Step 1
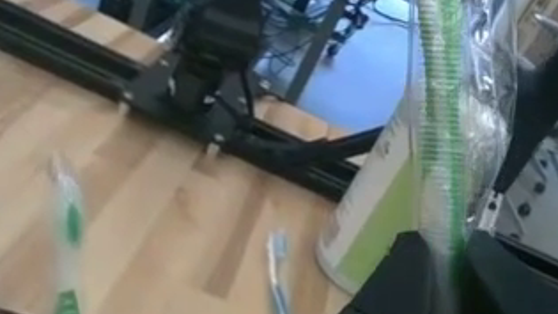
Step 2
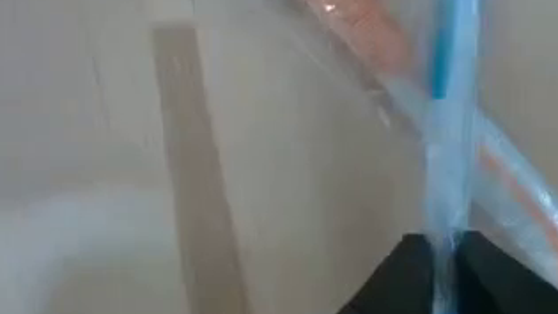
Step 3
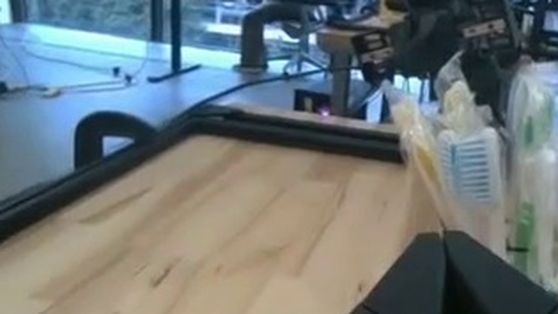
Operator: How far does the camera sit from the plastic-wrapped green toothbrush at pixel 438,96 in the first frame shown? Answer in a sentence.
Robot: The depth is 10.4 centimeters.
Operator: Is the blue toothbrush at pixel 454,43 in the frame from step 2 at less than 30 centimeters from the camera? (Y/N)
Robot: Y
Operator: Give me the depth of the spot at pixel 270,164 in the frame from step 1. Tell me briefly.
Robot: About 70.5 centimeters.
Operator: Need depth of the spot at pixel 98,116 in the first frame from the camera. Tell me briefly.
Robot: Looks like 66.5 centimeters.
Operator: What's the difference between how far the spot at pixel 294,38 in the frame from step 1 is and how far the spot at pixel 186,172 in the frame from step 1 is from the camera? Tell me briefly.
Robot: Around 241.1 centimeters deeper.
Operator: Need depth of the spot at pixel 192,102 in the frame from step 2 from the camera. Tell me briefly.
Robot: 12.7 centimeters from the camera.
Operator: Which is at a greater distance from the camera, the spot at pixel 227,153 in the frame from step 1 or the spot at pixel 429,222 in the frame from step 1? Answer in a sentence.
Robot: I'd go with the spot at pixel 227,153 in the frame from step 1.
